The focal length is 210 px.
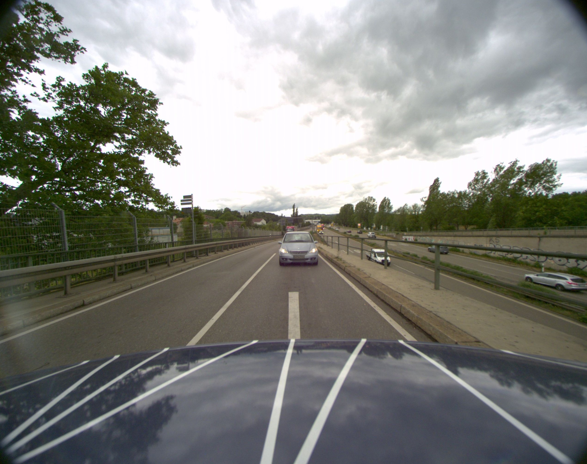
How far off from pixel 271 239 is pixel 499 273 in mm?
34688

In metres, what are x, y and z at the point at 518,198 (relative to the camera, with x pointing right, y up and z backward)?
(49.69, 7.42, -46.84)

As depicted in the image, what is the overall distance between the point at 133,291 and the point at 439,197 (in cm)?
7916

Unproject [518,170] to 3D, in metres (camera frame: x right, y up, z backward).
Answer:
(50.77, 13.85, -47.99)

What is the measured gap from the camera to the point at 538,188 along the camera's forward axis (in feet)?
160

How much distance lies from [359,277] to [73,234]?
30.7 feet

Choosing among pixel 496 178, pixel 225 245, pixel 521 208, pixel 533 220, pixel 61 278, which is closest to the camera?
pixel 61 278

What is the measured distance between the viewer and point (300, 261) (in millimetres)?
8999

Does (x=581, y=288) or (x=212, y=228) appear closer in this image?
(x=212, y=228)

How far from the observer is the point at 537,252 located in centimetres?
2990

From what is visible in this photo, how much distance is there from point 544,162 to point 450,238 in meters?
25.9

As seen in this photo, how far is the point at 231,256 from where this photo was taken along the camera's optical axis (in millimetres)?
14926

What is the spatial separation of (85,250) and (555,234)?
180ft

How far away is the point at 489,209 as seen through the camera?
48.9 metres

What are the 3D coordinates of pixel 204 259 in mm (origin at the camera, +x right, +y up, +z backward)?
(-5297, -1602, -12380)

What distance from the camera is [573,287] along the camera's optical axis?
753 inches

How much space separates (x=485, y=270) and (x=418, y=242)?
32.9 metres

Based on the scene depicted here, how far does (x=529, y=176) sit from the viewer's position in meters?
45.9

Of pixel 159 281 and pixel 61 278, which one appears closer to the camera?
pixel 61 278

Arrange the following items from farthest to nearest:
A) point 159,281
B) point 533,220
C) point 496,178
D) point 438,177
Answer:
point 438,177 > point 496,178 > point 533,220 > point 159,281

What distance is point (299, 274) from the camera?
27.6 feet

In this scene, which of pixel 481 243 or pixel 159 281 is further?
pixel 481 243

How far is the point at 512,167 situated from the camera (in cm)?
4614
